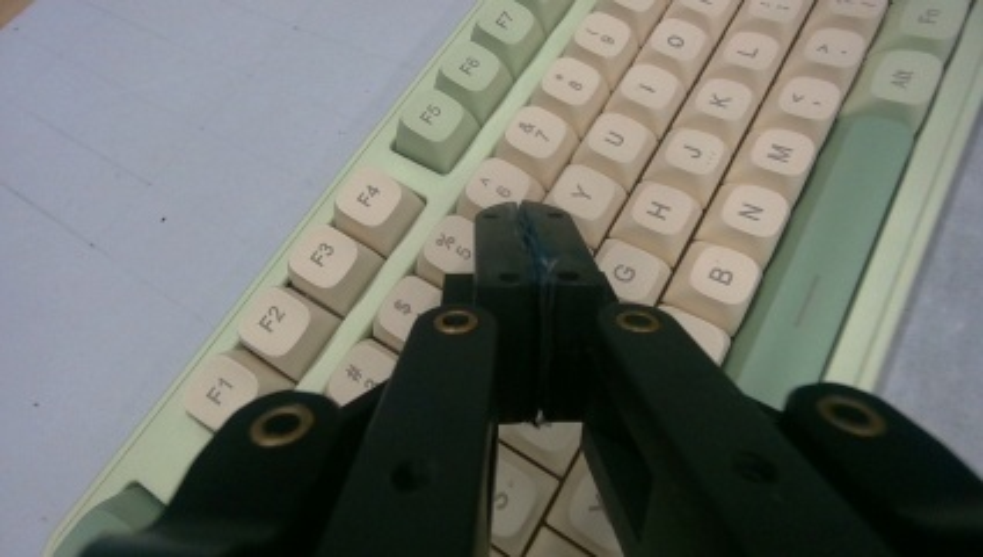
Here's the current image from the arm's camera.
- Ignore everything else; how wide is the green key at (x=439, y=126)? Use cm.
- approximately 1.8 centimeters
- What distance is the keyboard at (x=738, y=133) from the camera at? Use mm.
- approximately 132 millimeters
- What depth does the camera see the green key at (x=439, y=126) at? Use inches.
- approximately 5.3 inches
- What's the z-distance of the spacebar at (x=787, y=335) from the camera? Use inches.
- approximately 4.3 inches
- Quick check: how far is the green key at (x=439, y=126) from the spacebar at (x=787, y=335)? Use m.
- approximately 0.097 meters
